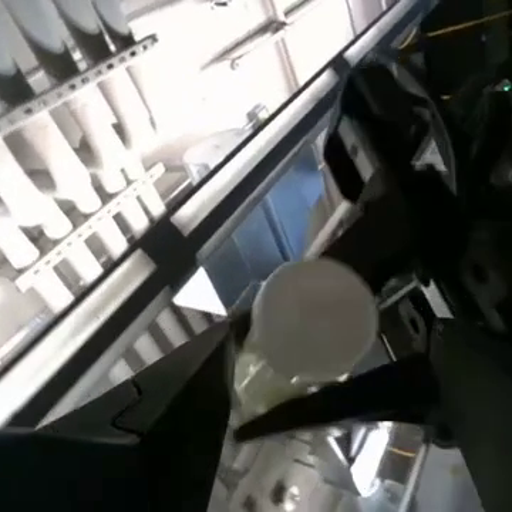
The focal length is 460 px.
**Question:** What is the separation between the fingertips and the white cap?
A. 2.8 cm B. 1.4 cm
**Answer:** B

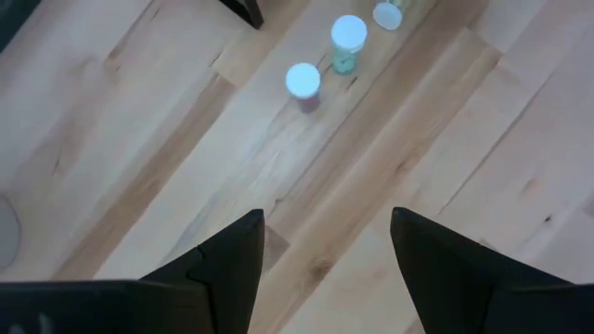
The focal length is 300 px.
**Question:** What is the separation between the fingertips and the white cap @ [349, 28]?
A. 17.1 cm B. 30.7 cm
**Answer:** A

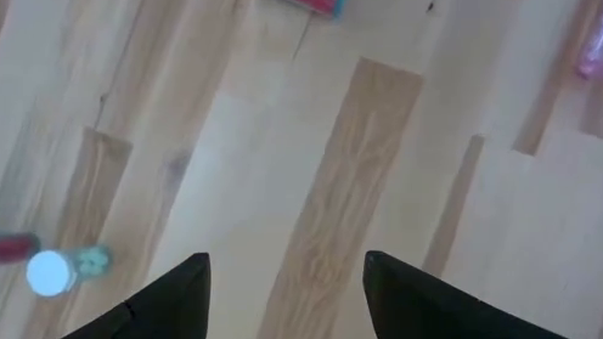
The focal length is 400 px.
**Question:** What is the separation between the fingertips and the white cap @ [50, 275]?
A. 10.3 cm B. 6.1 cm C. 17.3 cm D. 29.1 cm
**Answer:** C

